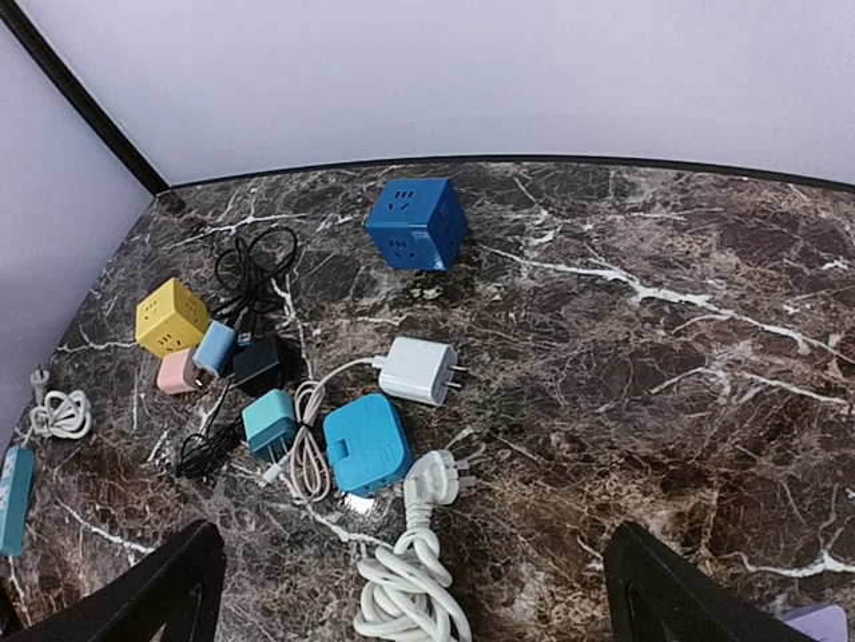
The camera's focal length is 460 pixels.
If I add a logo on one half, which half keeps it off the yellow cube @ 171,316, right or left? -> right
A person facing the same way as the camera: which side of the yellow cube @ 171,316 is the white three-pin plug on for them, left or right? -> right
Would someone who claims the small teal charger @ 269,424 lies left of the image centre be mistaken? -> no
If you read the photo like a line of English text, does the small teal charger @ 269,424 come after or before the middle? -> before
